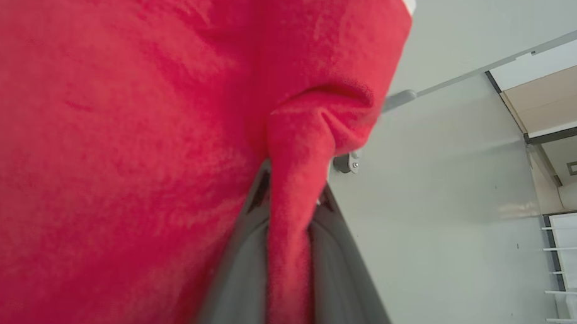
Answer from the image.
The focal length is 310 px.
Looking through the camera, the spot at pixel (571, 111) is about 3227 millimeters away.
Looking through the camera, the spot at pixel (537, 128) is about 3521 millimeters away.
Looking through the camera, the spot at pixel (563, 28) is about 593 millimeters away.
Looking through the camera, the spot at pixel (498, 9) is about 576 millimeters away.
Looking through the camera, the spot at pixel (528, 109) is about 3339 millimeters away.
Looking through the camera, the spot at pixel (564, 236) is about 3008 millimeters away.
